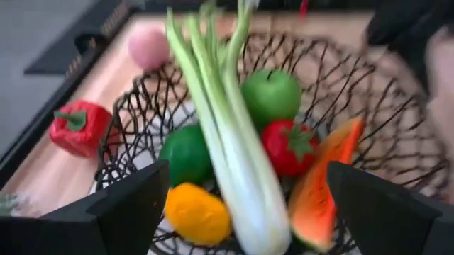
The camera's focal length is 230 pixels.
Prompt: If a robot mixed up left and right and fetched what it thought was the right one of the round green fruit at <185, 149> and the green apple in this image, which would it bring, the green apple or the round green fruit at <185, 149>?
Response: the round green fruit

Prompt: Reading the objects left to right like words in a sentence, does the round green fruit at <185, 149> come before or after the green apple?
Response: before

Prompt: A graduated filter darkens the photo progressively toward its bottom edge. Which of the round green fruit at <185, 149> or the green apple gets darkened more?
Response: the round green fruit

